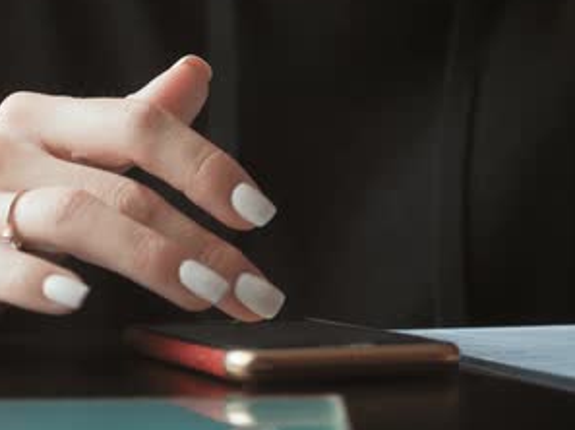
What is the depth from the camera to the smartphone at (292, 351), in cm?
39.0
